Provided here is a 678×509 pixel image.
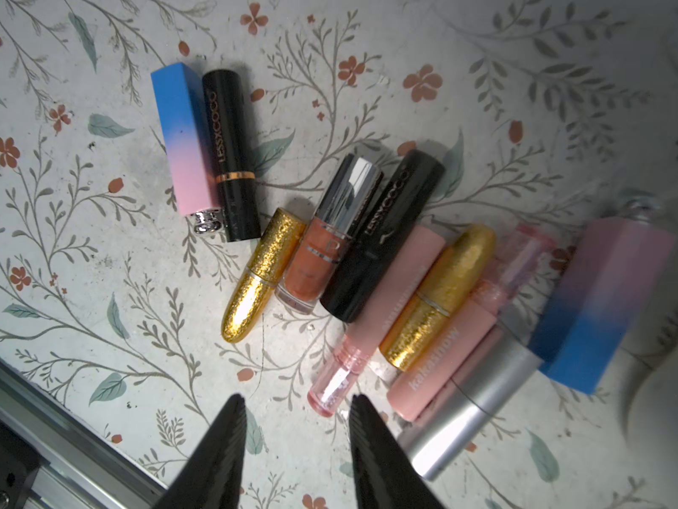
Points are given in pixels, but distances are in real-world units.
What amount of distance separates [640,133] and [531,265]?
75mm

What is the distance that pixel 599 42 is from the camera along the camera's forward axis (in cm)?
14.5

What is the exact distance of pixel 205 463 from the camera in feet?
0.21

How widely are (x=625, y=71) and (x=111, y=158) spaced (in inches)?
10.56

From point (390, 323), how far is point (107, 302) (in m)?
0.17

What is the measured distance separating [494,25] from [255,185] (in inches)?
5.36

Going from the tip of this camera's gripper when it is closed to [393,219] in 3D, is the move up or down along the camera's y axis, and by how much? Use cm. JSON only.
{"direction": "up", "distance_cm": 6.5}

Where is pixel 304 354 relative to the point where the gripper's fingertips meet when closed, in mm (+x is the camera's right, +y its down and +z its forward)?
(-9, 5, 71)

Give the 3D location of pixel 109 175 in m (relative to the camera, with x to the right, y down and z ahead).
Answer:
(-0.141, -0.045, 0.157)

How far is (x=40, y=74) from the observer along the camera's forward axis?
0.499 ft

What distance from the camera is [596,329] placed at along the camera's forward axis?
141mm

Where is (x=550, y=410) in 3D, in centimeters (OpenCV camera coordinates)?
(10.7, 7.5, 16.4)

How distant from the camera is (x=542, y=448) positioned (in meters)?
0.17

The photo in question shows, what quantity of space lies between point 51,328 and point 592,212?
321mm

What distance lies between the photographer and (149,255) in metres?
0.16

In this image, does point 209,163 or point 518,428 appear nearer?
point 209,163

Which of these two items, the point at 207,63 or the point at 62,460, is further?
the point at 62,460

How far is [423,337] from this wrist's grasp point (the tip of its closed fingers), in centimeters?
7.5

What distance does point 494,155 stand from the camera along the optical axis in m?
0.15

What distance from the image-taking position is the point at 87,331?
0.552 ft

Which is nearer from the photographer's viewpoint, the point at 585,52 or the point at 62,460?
the point at 585,52

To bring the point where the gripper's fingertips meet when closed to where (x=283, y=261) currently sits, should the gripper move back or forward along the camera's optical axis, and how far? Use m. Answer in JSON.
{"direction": "forward", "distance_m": 0.052}

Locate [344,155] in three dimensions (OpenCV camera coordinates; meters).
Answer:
(0.002, -0.050, 0.154)

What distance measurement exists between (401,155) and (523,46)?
0.232 ft

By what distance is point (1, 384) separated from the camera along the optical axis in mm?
175
